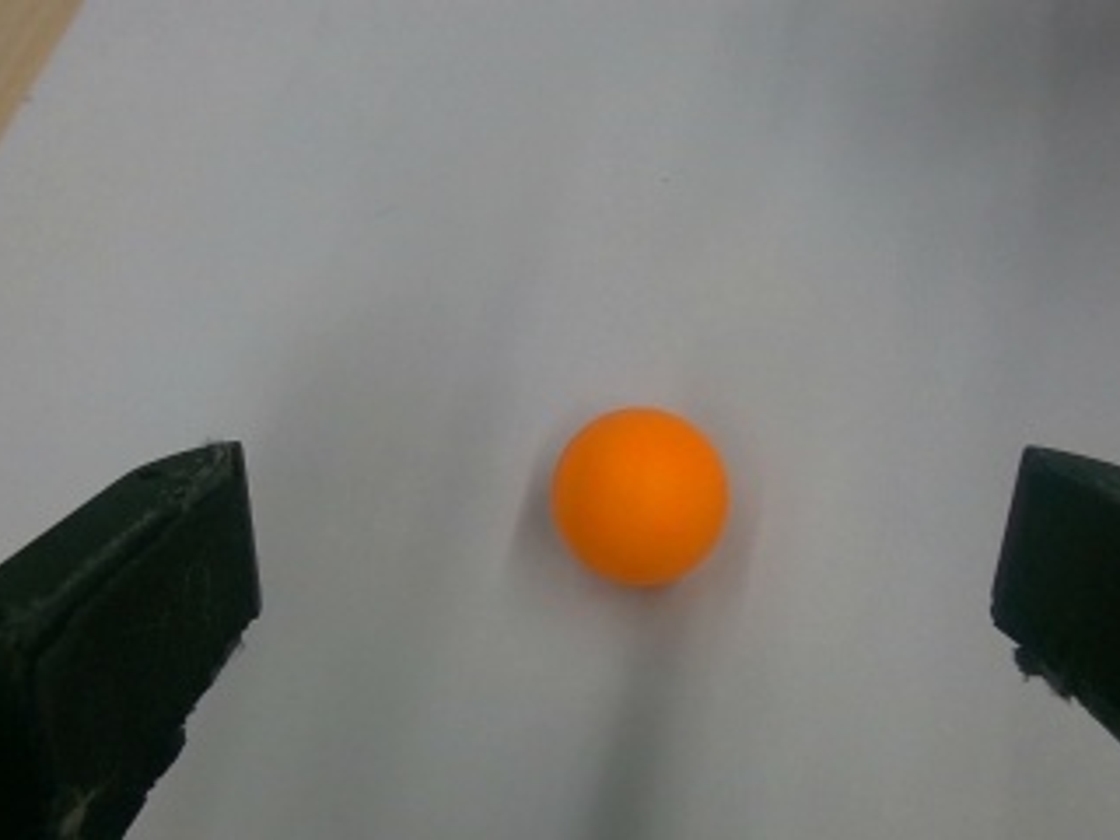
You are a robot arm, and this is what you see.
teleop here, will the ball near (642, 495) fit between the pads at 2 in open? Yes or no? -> Yes
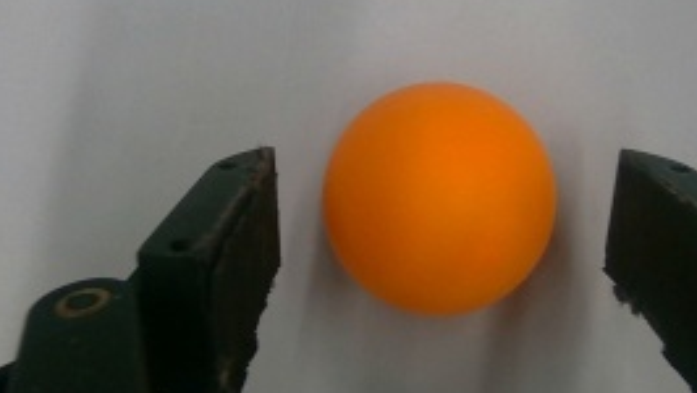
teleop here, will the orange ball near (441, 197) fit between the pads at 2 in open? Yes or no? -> Yes
